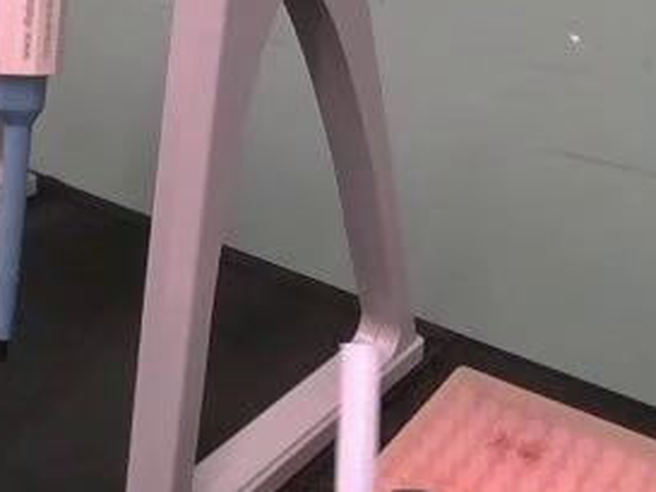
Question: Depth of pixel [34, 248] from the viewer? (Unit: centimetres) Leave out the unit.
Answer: 52.4

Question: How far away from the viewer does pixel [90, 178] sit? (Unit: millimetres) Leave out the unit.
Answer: 1003

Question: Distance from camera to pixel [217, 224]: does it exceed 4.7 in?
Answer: Yes.

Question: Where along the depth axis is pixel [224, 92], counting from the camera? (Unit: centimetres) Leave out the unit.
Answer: 27.7

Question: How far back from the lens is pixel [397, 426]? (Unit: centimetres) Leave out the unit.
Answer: 40.4

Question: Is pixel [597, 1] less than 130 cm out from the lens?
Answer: Yes.

